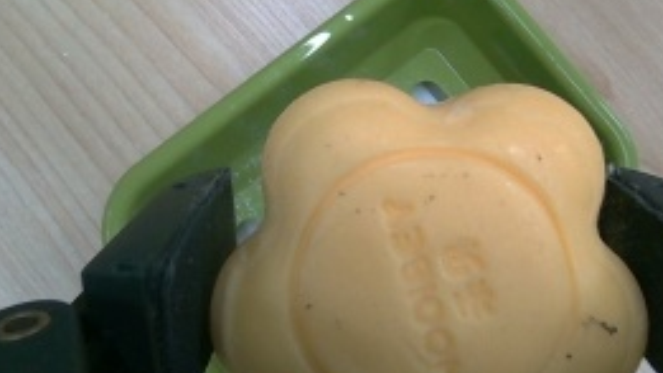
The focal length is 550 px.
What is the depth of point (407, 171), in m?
0.07
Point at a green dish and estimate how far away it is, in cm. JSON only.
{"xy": [440, 29], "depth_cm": 17.2}
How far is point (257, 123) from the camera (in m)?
0.15
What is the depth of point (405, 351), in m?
0.07
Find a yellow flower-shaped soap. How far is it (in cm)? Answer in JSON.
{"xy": [428, 315], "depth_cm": 6.5}
